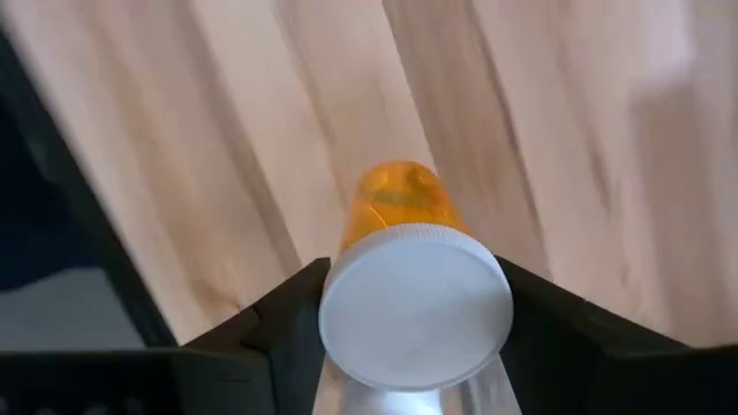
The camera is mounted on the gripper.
**Question:** Not the pixel distance, the real one: how far is the spot at pixel x=534, y=17 from the white cap at x=414, y=302, in cm? Reply in plain English.
**Answer:** The segment joining the spot at pixel x=534, y=17 and the white cap at x=414, y=302 has a length of 16.0 centimeters.

**Question:** am i right that the white cap at x=414, y=302 is further from camera than the spot at pixel x=280, y=133
True or false?
**Answer:** false

**Question:** In this picture, how far from the camera is the spot at pixel x=279, y=393, in cm? Reply in plain English.
**Answer:** The depth of the spot at pixel x=279, y=393 is 6.2 centimeters.

**Question:** In three-dimensional space, how far apart are the spot at pixel x=122, y=103 and the spot at pixel x=212, y=149, in cm? Reply in plain English.
**Answer:** The distance separating the spot at pixel x=122, y=103 and the spot at pixel x=212, y=149 is roughly 5.2 centimeters.

